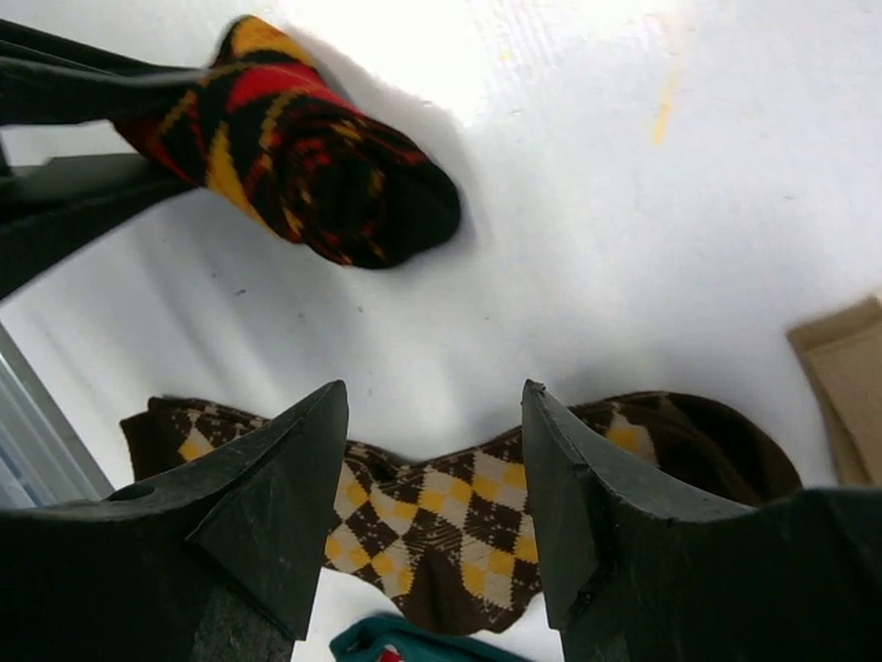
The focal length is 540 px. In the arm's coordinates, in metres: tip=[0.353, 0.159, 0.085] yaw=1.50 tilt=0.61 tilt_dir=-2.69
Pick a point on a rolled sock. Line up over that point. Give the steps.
Rolled sock: at (317, 145)
Spot straight below the gripper: (500, 314)
Error right in the picture ≈ -0.043 m
Error up in the picture ≈ 0.065 m
Picture right, in the arm's axes = (cos(yaw), sin(yaw)) = (cos(1.50), sin(1.50)) = (0.071, 0.997)
Picture up, in the arm's axes = (-sin(yaw), cos(yaw)) = (-0.997, 0.071)
Move = error right * picture right + error up * picture up = -0.043 * (0.071, 0.997) + 0.065 * (-0.997, 0.071) = (-0.068, -0.038) m
Target = tip + move = (0.353, 0.159) + (-0.068, -0.038) = (0.285, 0.121) m
Distance to move = sqrt((-0.068)^2 + (-0.038)^2) = 0.078 m
Already lined up (within 0.02 m)? 0.078 >= 0.02, so no
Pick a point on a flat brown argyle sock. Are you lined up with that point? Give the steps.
Flat brown argyle sock: at (469, 517)
Spot straight below the gripper: (500, 314)
Error right in the picture ≈ -0.010 m
Error up in the picture ≈ -0.094 m
Picture right, in the arm's axes = (cos(yaw), sin(yaw)) = (cos(1.50), sin(1.50)) = (0.071, 0.997)
Picture up, in the arm's axes = (-sin(yaw), cos(yaw)) = (-0.997, 0.071)
Move = error right * picture right + error up * picture up = -0.010 * (0.071, 0.997) + (-0.094) * (-0.997, 0.071) = (0.093, -0.017) m
Target = tip + move = (0.353, 0.159) + (0.093, -0.017) = (0.446, 0.142) m
Distance to move = sqrt(0.093^2 + (-0.017)^2) = 0.095 m
Lined up (within 0.02 m)? 0.095 >= 0.02, so no
